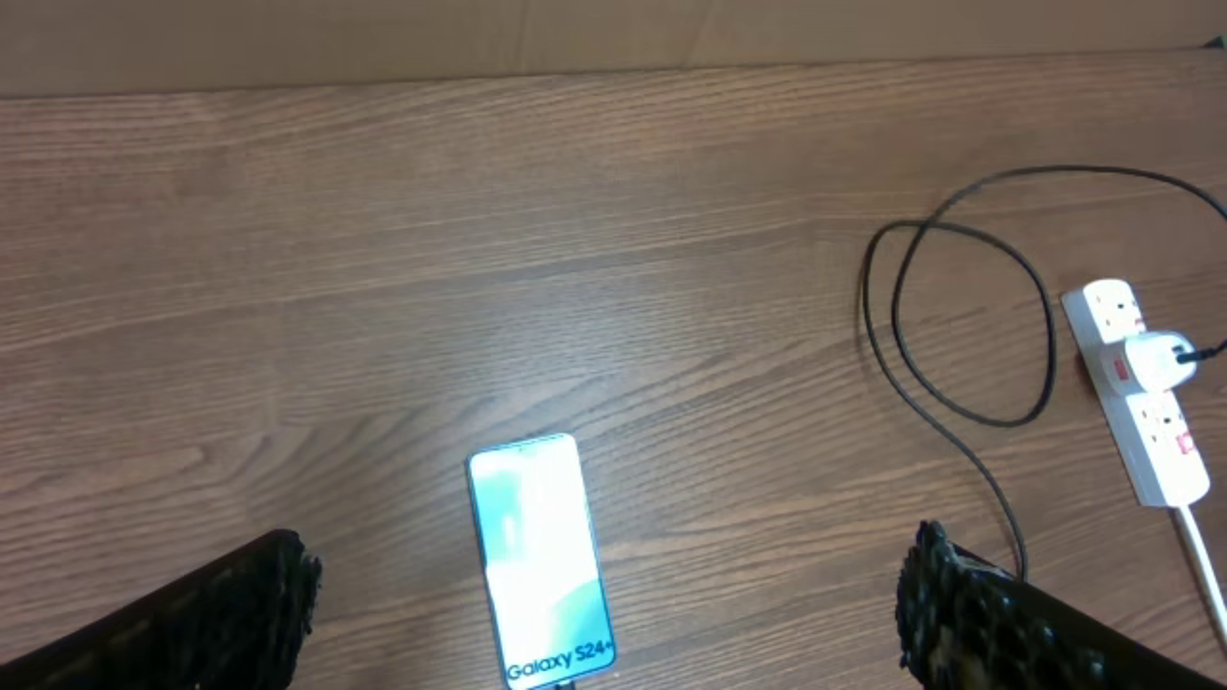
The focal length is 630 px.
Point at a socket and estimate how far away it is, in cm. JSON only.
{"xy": [1147, 424], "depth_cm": 55.1}
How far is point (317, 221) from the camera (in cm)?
44.7
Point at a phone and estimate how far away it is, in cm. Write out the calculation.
Location: (526, 480)
Opposite edges: (485, 572), (594, 552)
Apparent span = sqrt((594 - 485)^2 + (572 - 552)^2) = 111 px
True span: about 7.4 cm
Depth = focal length * true span / apparent span = 630 * 7.4 / 111 = 42.0 cm
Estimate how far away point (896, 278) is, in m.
0.55
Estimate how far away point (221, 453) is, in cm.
39.8
